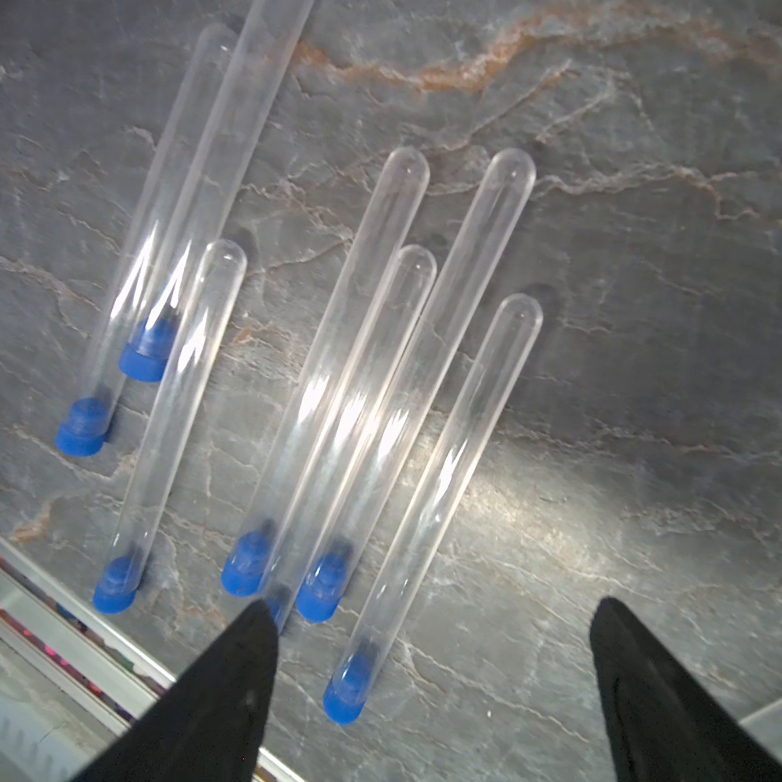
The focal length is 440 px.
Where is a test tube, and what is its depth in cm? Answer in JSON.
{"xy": [517, 321], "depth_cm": 13.4}
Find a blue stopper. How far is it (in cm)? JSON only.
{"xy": [83, 430], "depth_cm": 17.5}
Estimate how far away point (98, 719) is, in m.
0.229
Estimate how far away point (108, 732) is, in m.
0.228
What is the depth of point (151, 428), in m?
0.175
